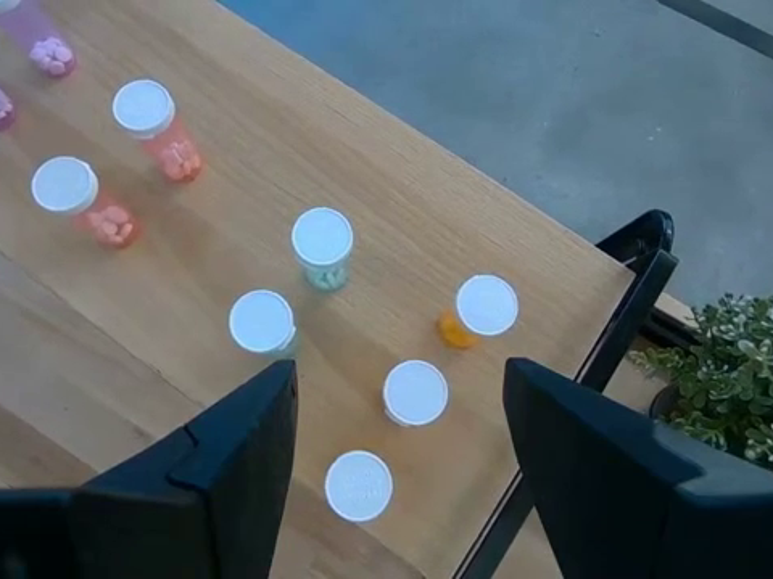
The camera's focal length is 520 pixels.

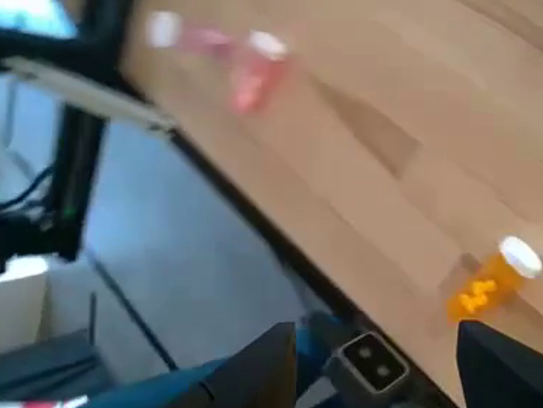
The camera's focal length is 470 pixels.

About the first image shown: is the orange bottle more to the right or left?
Left
